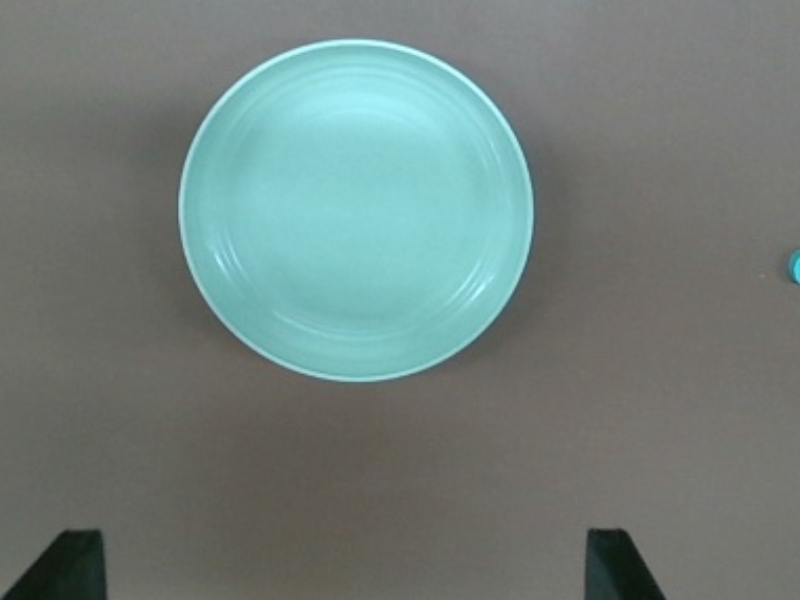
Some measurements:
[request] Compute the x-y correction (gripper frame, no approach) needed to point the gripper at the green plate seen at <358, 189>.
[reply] left: 1.4 centimeters; up: 6.4 centimeters
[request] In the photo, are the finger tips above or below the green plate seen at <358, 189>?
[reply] below
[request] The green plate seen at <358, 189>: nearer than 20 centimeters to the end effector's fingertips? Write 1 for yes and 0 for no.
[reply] 0
